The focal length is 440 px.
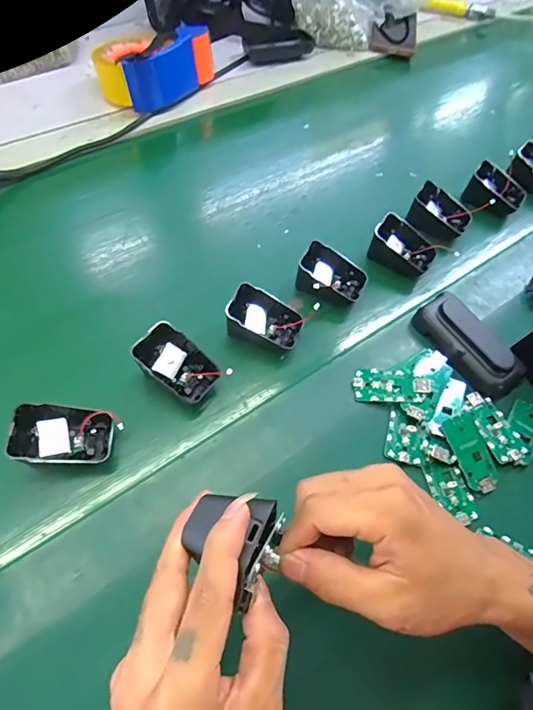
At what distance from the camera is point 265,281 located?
1.537 feet

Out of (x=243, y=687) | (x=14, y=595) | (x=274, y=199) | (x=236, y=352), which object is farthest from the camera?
(x=274, y=199)

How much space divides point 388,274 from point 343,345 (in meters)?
0.120

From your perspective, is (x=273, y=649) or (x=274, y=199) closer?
(x=273, y=649)

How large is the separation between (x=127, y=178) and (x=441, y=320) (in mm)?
467

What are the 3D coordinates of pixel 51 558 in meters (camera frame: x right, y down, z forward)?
(-0.146, 0.138, 0.301)

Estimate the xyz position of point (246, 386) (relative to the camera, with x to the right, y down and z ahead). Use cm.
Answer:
(-1.8, 2.9, 39.8)

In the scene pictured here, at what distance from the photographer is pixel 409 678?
302 mm

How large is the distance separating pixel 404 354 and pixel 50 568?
336mm

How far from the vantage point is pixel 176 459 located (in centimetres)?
34.8

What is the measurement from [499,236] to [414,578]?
45.2 centimetres

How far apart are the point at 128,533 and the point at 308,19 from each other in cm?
80.9

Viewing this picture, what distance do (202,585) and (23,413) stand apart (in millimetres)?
209

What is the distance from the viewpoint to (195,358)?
37.9 centimetres

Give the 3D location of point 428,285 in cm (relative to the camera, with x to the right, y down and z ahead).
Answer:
(17.7, -7.6, 48.4)

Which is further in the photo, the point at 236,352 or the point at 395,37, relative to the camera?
the point at 395,37

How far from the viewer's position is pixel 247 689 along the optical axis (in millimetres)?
196

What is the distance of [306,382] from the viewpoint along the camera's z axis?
393mm

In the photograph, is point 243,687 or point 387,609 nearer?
point 243,687

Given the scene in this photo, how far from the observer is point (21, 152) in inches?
21.14

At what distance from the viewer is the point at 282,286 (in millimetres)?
457

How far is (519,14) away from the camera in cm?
87.9

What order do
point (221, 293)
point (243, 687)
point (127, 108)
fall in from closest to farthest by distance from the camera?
point (243, 687) → point (221, 293) → point (127, 108)
